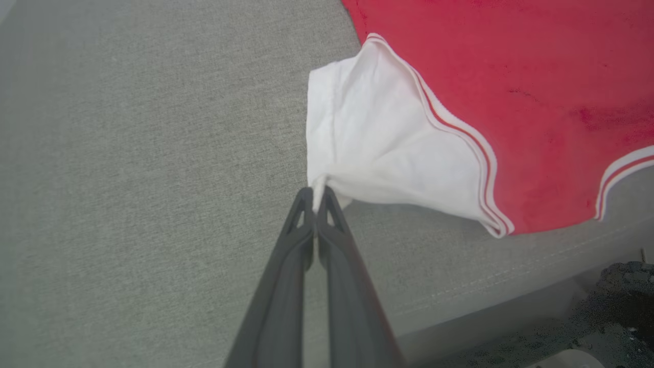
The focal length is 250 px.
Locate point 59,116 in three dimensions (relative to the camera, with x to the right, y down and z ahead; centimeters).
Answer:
(-22.0, -5.0, 19.3)

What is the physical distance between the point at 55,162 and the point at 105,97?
0.062 meters

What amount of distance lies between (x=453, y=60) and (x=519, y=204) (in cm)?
11.8

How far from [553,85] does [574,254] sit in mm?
126

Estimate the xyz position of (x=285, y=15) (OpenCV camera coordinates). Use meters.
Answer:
(-0.034, -0.138, 0.210)

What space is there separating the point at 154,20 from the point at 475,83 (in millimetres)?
284

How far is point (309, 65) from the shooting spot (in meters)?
0.192

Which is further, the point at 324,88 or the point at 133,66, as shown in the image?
the point at 133,66

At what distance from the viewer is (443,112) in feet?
0.564

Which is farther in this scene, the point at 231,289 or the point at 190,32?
the point at 190,32

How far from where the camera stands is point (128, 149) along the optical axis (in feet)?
0.585

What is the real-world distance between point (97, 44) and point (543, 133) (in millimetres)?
380

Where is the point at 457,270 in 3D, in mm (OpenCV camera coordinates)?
(84, 60, 156)

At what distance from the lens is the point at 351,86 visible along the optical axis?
165 mm

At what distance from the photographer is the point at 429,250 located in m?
0.159

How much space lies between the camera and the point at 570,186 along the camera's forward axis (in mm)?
159

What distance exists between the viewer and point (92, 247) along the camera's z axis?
0.160 meters

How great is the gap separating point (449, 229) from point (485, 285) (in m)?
0.040

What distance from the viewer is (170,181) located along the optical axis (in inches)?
6.70

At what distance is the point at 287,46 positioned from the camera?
198mm
